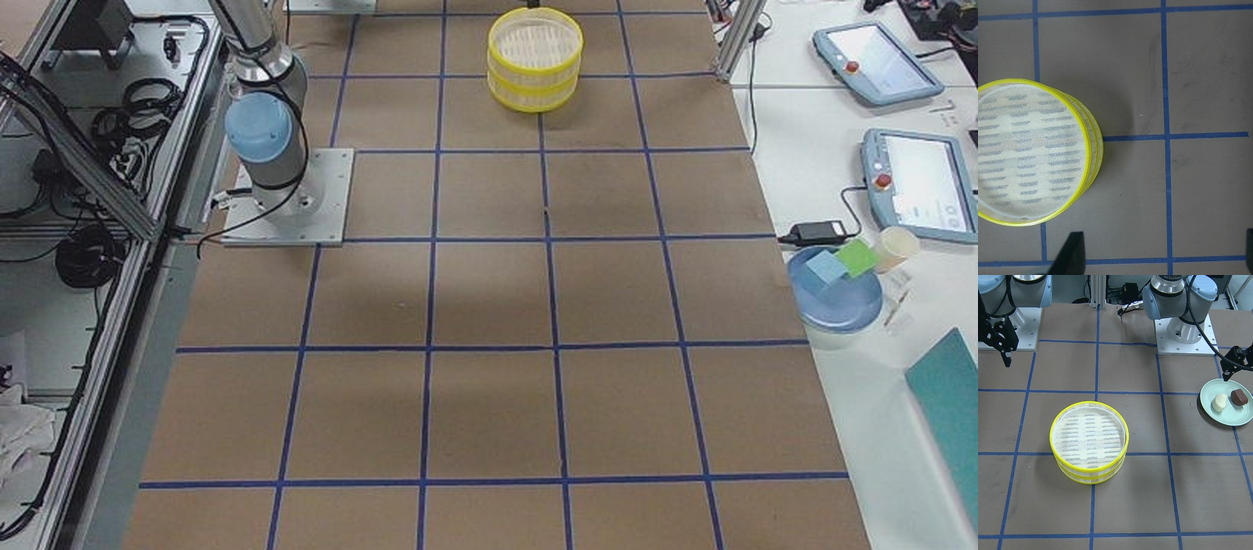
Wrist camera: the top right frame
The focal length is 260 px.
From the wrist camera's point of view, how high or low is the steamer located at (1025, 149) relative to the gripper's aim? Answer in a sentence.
The vertical component of the steamer located at (1025, 149)'s offset from the gripper axis, in the wrist image, is 0.015 m up.
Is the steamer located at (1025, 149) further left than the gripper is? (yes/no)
yes
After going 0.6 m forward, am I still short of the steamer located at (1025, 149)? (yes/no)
no
